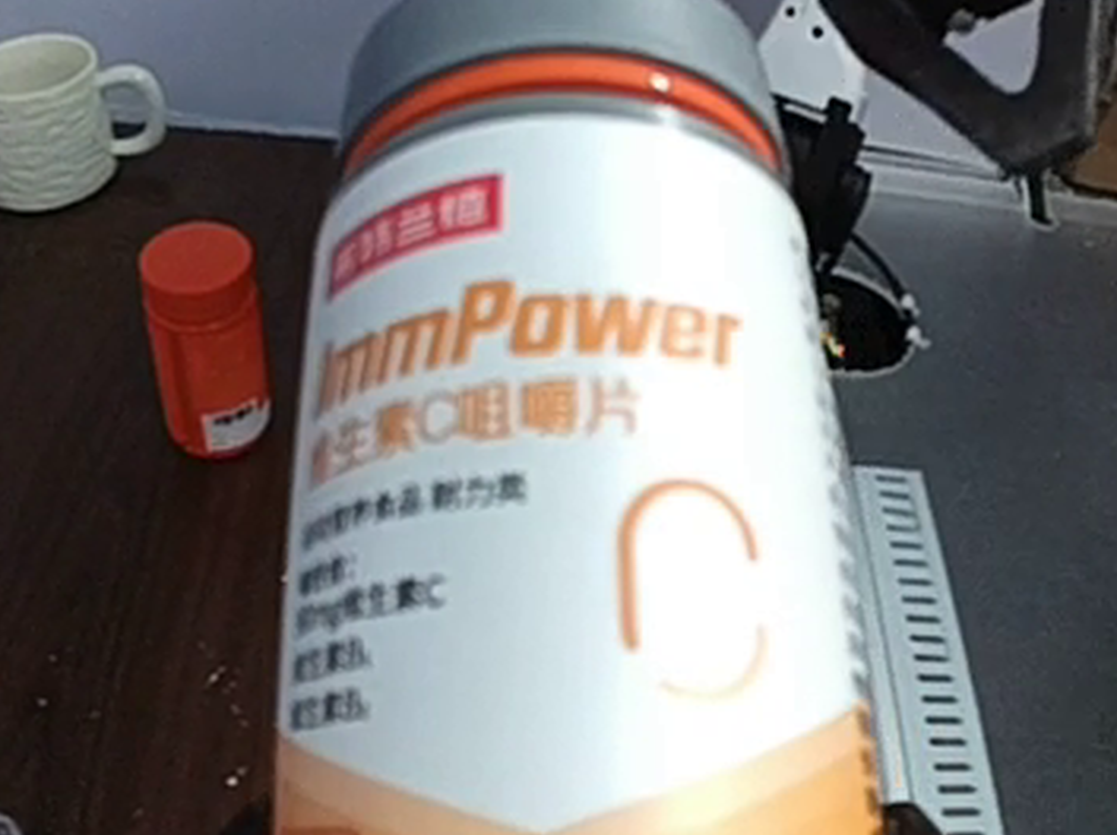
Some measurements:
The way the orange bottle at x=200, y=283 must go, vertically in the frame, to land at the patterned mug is up.
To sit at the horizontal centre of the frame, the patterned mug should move right.
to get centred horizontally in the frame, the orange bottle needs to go right.
